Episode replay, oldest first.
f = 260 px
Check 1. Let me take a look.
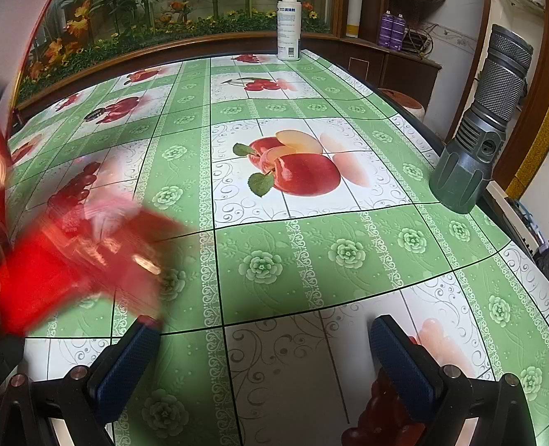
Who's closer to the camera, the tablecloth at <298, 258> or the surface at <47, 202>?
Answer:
tablecloth at <298, 258>
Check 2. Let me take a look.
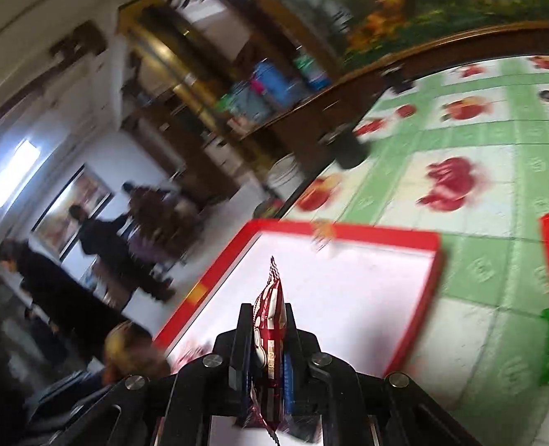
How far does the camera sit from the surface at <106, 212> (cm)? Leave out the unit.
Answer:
407.0
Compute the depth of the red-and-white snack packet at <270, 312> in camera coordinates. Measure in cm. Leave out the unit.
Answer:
9.4
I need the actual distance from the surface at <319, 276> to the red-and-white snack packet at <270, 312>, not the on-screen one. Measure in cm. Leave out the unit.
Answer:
14.8
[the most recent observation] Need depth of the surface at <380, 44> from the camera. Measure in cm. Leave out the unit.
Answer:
96.2
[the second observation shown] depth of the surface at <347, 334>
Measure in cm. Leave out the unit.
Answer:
17.0
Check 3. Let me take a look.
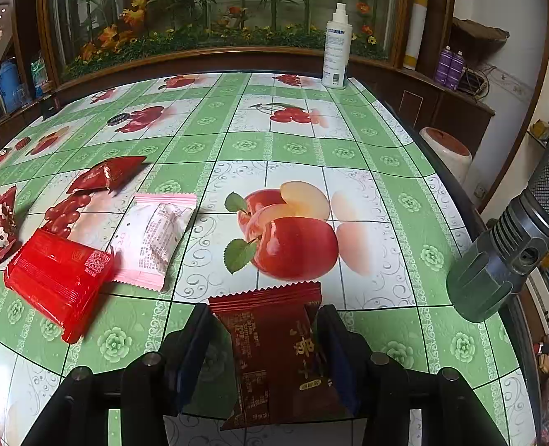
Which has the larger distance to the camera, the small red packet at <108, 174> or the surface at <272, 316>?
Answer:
small red packet at <108, 174>
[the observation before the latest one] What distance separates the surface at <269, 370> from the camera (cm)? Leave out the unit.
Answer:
8.3
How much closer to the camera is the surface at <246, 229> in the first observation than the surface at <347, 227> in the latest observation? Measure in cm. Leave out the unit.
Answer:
2.4
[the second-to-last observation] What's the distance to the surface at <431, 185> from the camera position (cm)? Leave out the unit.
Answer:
22.7
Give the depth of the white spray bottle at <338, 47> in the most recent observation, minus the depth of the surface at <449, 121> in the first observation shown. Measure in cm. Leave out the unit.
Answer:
-77.0
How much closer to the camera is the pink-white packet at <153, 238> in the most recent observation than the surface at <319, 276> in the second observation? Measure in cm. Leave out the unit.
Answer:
10.2
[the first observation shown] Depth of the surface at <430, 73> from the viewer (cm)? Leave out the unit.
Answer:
105.0
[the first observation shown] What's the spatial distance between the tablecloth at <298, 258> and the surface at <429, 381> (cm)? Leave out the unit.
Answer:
9.0
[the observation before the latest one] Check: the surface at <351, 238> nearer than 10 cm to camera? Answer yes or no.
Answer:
no
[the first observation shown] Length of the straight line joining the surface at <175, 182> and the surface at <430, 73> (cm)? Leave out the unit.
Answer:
153.5
